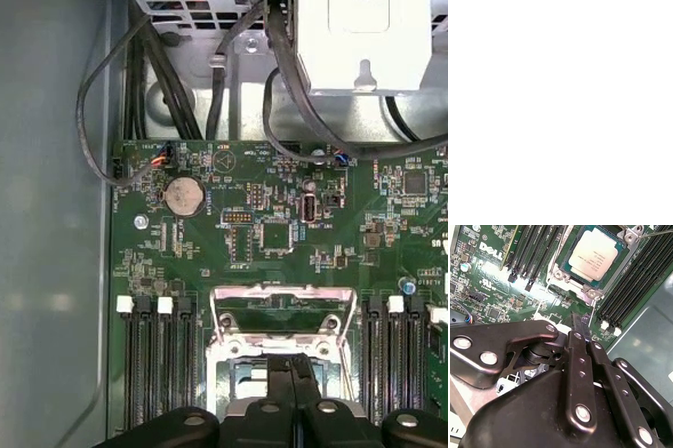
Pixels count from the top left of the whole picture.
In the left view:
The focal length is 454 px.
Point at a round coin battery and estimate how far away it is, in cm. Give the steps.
Pixel: (182, 194)
Endpoints: (163, 196), (205, 196)
Size in pixels = 205 - 163 = 42 px
Physical size ≈ 2.2 cm
Distance = focal length × physical size / size in pixels = 454 × 2.2 / 42 = 23.8 cm
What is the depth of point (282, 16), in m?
0.181
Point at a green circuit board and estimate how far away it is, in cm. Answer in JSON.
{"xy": [352, 231], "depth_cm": 24.1}
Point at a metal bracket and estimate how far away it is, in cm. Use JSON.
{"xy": [363, 3], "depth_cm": 16.2}
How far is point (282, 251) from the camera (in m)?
0.241
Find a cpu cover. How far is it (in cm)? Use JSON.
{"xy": [249, 293], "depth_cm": 24.0}
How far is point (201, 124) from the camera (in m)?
0.260
